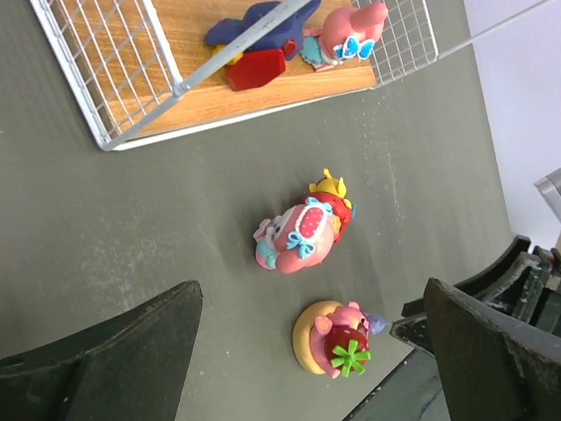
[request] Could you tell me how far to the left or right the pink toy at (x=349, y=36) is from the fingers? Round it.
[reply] My estimate is 3 cm to the right.
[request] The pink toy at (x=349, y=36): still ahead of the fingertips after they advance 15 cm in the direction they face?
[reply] yep
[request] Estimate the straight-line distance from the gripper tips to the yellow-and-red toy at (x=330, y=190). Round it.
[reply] 16 cm, roughly.
